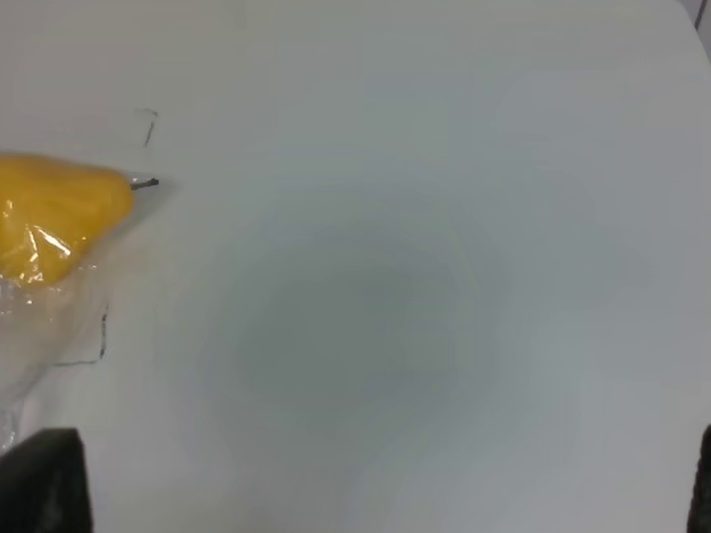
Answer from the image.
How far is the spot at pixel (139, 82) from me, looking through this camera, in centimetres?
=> 64.4 cm
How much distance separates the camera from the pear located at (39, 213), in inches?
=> 19.2 in
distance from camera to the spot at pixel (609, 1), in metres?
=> 0.697 m
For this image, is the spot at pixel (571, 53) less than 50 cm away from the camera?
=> No
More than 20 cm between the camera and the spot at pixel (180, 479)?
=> Yes
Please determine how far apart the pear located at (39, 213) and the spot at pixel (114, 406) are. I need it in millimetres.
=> 133 mm
